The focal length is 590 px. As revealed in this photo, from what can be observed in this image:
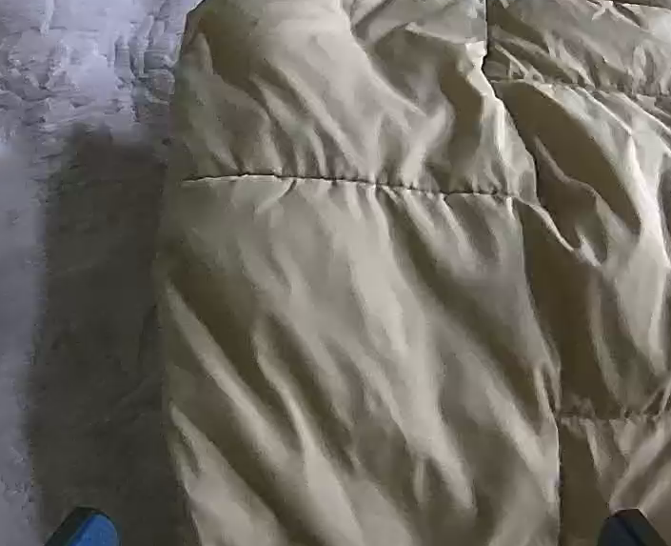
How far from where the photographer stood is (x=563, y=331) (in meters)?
0.15

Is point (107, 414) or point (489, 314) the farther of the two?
point (107, 414)

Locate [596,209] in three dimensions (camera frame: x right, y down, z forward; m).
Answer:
(0.074, -0.020, 0.155)

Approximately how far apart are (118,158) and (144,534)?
0.455 feet

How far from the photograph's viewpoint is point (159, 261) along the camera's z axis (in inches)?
6.15

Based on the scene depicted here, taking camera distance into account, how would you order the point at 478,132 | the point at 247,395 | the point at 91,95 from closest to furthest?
the point at 247,395
the point at 478,132
the point at 91,95

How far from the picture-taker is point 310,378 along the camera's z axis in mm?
141

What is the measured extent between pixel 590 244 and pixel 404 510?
8.7 centimetres

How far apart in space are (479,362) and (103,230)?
0.14m

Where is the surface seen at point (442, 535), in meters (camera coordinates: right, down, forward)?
(0.027, 0.066, 0.136)

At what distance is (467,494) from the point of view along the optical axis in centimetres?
13.8

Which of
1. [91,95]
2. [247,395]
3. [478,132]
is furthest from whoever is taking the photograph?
[91,95]

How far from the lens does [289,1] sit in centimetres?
18.6

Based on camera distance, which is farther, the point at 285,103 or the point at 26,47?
the point at 26,47

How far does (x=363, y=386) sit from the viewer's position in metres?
0.14

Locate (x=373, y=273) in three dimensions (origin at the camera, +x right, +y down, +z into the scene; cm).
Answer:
(1.0, 0.0, 15.0)

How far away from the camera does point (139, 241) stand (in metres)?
0.21

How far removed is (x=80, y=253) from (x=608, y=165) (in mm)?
180

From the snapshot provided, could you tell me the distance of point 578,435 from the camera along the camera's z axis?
0.14m

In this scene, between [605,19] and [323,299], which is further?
[605,19]

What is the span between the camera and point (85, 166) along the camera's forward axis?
0.21 meters

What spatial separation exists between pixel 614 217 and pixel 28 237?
199 millimetres
